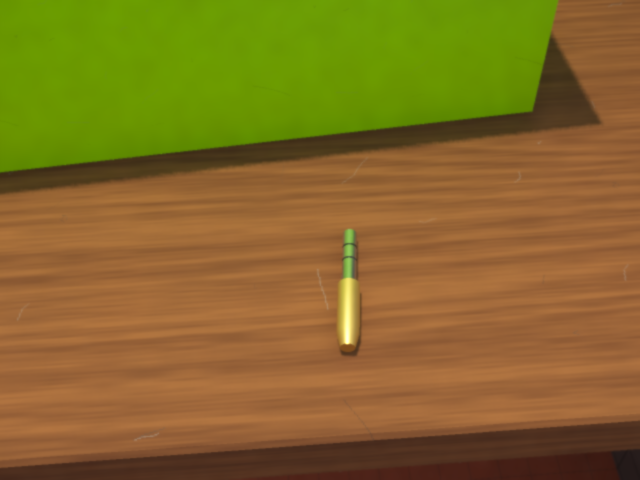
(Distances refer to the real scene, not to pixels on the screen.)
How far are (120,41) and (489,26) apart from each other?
0.550ft

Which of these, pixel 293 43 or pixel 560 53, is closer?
pixel 293 43

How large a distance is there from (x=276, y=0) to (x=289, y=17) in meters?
0.01

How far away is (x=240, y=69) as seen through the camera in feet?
1.31

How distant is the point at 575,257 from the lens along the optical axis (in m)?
0.39

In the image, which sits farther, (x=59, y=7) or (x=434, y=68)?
(x=434, y=68)

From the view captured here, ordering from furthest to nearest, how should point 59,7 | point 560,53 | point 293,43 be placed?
point 560,53 → point 293,43 → point 59,7

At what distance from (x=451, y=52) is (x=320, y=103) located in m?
0.07

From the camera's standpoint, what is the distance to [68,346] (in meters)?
0.36

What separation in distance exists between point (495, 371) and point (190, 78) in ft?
0.62

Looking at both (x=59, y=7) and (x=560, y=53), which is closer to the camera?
(x=59, y=7)

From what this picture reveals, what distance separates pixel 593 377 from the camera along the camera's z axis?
13.74 inches

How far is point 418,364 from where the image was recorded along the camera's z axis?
1.159 feet

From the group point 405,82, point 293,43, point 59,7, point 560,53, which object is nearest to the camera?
point 59,7

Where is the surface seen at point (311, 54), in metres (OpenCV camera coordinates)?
(-0.004, -0.085, 0.401)

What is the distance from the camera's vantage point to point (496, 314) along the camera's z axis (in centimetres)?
36.9

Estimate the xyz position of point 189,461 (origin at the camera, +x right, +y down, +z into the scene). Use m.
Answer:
(-0.050, 0.085, 0.335)

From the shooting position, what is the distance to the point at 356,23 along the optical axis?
1.286 feet

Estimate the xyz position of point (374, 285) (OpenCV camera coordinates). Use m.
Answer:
(0.024, 0.020, 0.380)

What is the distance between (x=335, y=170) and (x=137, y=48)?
0.11 m

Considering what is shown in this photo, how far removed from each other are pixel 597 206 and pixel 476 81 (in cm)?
8.4

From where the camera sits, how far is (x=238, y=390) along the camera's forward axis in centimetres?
34.6

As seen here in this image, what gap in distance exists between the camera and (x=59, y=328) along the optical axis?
1.199 feet
